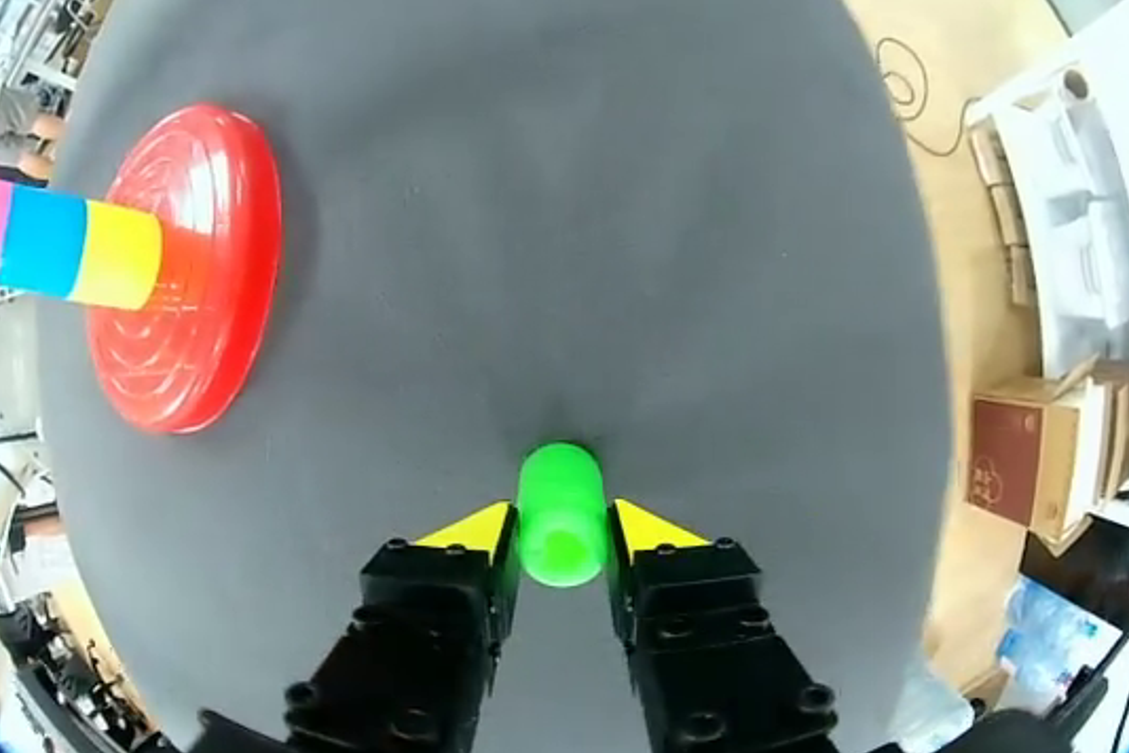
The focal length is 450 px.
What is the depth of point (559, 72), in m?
0.155
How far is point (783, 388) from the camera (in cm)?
15.1
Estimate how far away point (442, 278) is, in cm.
15.8
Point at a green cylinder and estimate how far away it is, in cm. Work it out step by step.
Position in the image: (563, 502)
Endpoints: (519, 517), (606, 513)
Size in pixels = sqrt((606 - 519)^2 + (517 - 513)^2) = 87 px
Physical size: about 2.3 cm
Distance from the camera = focal length * physical size / size in pixels = 450 * 2.3 / 87 = 11.9 cm
